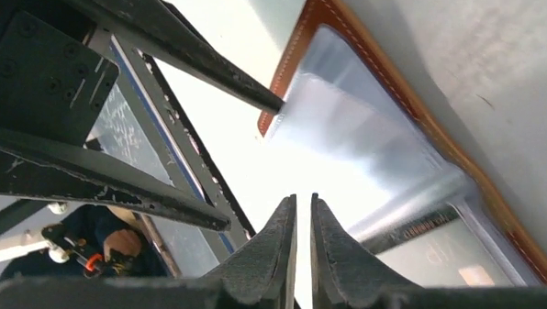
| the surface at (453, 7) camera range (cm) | 10 |
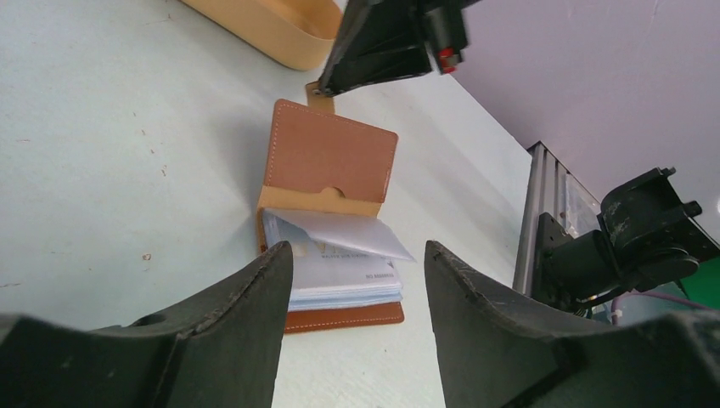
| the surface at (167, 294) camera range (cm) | 19 |
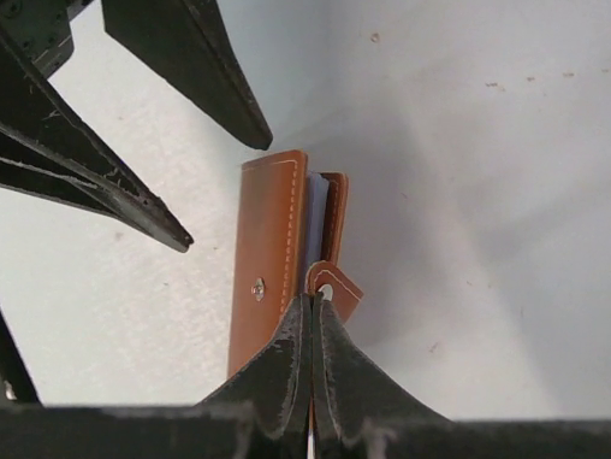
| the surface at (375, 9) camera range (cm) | 24 |
